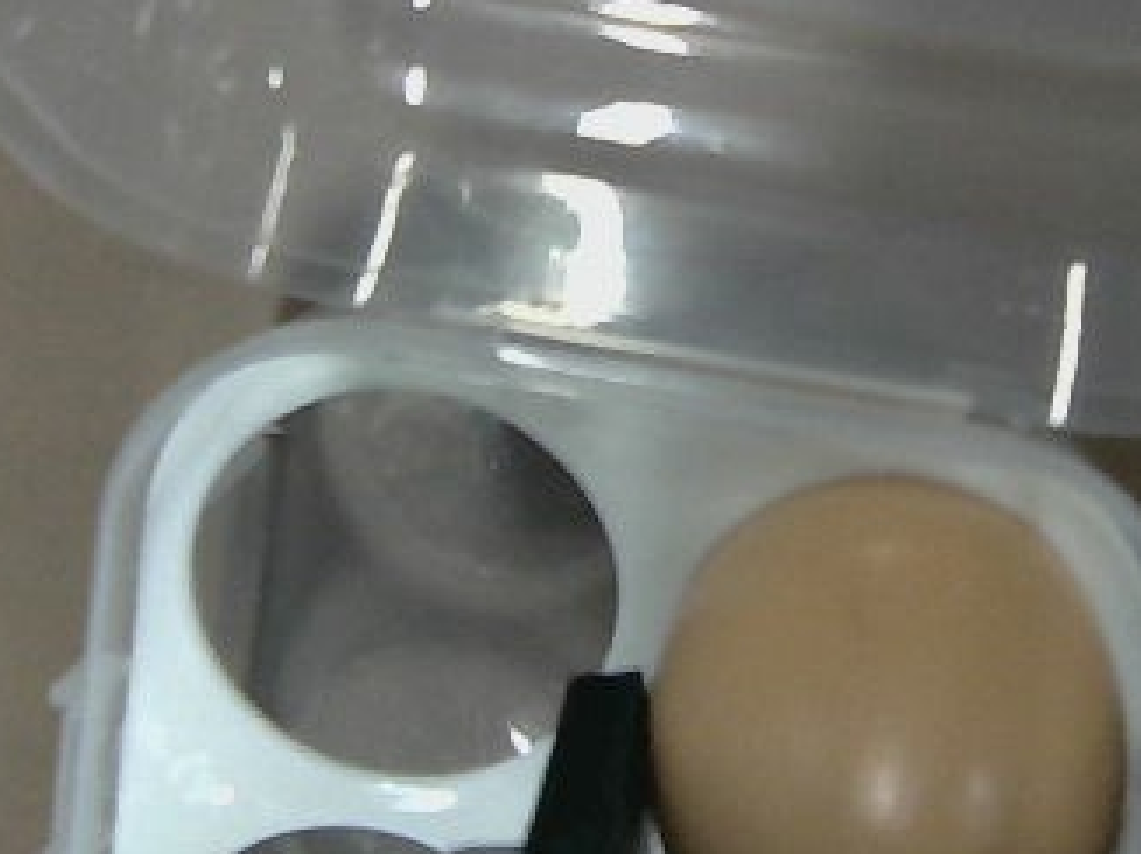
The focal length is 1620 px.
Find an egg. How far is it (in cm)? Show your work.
Pixel: (887, 750)
Edges: (656, 756), (1125, 756)
Size in pixels = 1125 − 656 = 469 px
True size ≈ 3.9 cm
Depth = focal length × true size / size in pixels = 1620 × 3.9 / 469 = 13.5 cm
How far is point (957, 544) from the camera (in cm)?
13.8
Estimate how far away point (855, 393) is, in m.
0.14
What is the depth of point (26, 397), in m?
0.19
